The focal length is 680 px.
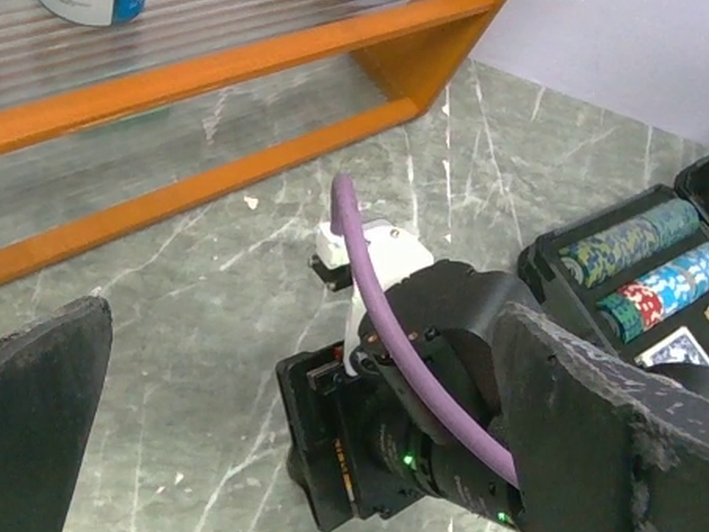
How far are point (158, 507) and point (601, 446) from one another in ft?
1.242

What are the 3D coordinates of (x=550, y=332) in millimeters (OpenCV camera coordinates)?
(34, 11, 120)

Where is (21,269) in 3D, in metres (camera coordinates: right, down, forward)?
(-0.219, 0.003, 0.433)

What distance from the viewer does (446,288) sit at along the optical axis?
0.273 metres

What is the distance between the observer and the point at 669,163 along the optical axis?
2.594 feet

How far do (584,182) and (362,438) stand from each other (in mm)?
465

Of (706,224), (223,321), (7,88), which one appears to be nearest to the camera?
(7,88)

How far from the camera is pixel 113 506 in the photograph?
407 mm

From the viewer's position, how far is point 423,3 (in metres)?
0.487

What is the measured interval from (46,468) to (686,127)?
2.826ft

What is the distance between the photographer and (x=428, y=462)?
31.6 centimetres

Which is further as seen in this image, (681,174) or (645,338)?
(681,174)

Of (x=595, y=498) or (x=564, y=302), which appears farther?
(x=564, y=302)

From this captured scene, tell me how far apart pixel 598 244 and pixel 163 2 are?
0.397 metres

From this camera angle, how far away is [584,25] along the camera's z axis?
71.1 centimetres

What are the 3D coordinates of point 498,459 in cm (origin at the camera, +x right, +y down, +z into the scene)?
(5.2, 7.0, 25.0)

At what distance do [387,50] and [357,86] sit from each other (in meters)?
0.046

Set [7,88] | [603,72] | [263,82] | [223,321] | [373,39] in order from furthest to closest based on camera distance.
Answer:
[603,72], [263,82], [223,321], [373,39], [7,88]

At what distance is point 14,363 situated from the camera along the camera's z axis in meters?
0.102

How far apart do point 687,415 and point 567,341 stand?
0.031 metres

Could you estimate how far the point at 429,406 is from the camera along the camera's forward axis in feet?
0.824

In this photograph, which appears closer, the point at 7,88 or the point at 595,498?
the point at 595,498

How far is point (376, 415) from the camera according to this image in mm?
350
